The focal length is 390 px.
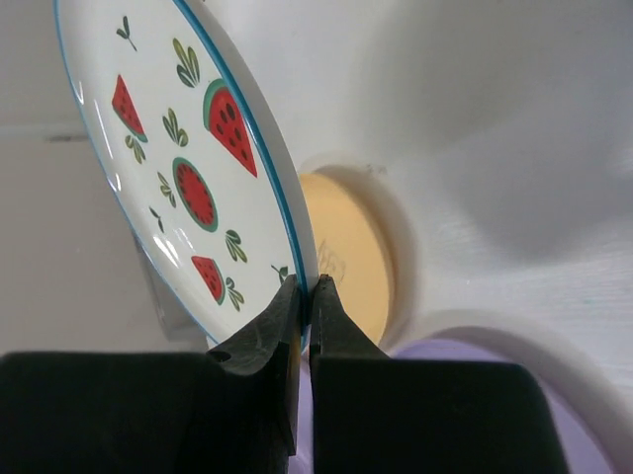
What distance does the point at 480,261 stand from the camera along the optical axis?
28.0 centimetres

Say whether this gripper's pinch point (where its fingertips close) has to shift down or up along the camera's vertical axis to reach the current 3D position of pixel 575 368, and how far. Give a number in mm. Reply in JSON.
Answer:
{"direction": "down", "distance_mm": 66}

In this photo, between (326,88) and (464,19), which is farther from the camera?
(326,88)

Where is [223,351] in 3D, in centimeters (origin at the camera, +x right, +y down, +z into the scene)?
(-2.0, 2.3, 7.7)

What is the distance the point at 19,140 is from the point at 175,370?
88.2 cm

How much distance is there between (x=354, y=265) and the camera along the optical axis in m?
0.382

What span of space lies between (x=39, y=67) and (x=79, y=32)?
50.3 cm

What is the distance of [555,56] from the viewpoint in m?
0.218

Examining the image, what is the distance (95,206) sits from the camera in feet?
2.461

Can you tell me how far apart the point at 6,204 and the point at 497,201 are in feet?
2.595

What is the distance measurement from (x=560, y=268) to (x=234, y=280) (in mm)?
197

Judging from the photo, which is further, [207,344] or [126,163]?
[207,344]

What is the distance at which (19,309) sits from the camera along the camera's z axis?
0.653m

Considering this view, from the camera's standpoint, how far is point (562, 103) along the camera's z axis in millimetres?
220

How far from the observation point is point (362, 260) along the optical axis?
37.1 cm

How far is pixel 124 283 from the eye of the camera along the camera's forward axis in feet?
2.469

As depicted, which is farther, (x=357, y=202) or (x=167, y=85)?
(x=357, y=202)

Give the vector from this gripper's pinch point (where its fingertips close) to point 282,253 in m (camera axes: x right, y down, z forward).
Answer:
(-0.011, -0.011, 0.006)

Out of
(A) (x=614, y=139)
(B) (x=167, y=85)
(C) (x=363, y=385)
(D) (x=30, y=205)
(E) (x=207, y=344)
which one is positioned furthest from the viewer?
(E) (x=207, y=344)

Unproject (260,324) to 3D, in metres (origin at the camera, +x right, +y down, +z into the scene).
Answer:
(-0.016, 0.022, 0.094)

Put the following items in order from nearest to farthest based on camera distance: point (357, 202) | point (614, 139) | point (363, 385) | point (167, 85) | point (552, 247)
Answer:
point (363, 385) → point (167, 85) → point (614, 139) → point (552, 247) → point (357, 202)

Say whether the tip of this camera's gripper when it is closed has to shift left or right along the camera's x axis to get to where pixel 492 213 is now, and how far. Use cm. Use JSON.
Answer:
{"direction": "right", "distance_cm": 12.0}

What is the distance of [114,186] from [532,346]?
300 millimetres

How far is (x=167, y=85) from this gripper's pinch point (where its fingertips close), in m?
0.105

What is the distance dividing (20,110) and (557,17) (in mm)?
795

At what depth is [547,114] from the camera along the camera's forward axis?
22.7cm

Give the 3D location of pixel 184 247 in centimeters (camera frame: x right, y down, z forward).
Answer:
(-8.8, 0.8, 24.1)
